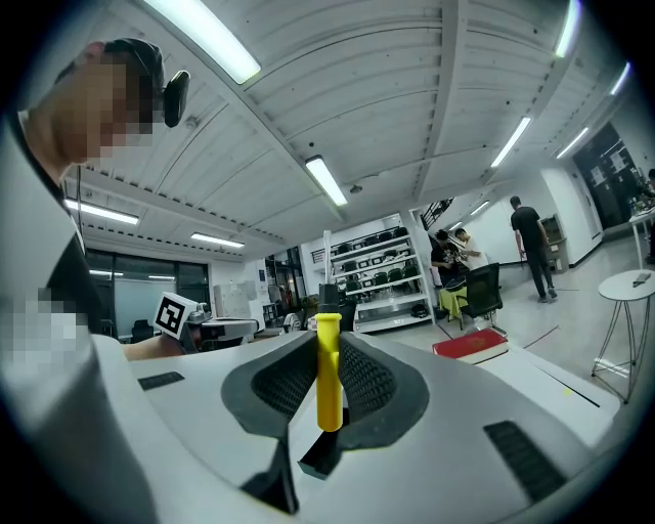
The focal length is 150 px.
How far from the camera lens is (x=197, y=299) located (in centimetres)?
366.2

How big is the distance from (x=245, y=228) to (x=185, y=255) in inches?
84.91

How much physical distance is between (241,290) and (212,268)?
1100 mm

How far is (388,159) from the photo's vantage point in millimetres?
2142

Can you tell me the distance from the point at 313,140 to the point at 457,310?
3.091m

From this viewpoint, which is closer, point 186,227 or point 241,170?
point 241,170

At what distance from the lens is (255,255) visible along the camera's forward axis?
465.5 centimetres

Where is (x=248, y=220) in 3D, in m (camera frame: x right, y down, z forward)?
(-1.724, -0.788, 3.055)

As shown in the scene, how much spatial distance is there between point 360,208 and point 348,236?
148.2 centimetres

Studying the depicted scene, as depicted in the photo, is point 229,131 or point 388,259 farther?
point 388,259

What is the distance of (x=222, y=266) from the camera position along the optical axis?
14.336 ft

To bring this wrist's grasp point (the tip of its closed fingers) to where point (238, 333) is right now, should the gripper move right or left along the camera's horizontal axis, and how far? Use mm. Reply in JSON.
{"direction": "left", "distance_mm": 158}

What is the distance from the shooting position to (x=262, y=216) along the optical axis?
9.988 ft

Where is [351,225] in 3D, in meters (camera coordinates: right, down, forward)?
(0.595, -0.826, 3.962)

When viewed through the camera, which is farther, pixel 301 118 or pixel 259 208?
pixel 259 208

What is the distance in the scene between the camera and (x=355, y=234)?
5.035 metres

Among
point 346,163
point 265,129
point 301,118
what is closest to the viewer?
point 265,129

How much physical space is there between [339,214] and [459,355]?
10.805ft

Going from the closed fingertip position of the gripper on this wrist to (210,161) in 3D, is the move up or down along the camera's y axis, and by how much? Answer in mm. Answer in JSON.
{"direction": "up", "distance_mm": 1236}

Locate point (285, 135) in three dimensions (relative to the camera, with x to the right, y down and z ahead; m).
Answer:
(-0.497, -1.385, 1.461)

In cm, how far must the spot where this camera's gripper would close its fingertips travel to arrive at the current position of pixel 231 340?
26.8

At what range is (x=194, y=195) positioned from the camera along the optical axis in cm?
188.4

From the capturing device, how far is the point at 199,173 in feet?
5.050

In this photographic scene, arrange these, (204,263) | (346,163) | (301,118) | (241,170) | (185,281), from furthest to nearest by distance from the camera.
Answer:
1. (204,263)
2. (185,281)
3. (346,163)
4. (241,170)
5. (301,118)

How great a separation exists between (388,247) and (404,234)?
18.29 inches

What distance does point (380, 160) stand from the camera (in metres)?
2.147

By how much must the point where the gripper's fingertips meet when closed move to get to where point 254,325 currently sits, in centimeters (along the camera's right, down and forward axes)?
(-13.7, 8.0, 16.2)
